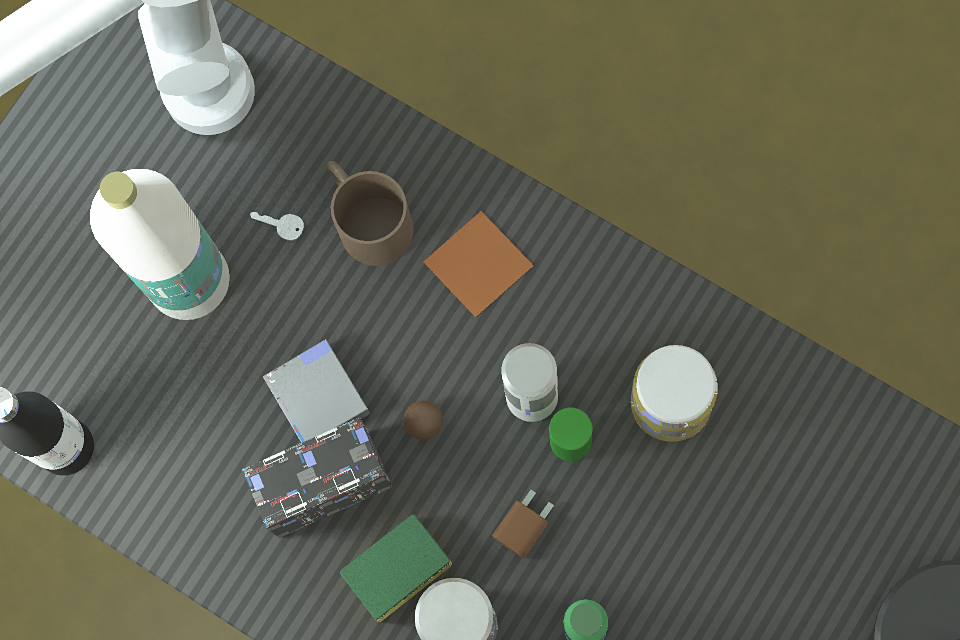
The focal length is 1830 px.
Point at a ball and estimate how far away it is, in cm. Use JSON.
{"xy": [423, 420], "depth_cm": 183.2}
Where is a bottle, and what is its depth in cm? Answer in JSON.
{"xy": [159, 243], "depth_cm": 167.9}
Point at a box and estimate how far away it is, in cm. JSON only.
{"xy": [317, 478], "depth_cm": 178.1}
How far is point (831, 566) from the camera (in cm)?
181.6
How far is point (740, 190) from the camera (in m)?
2.876
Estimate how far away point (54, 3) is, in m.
1.667
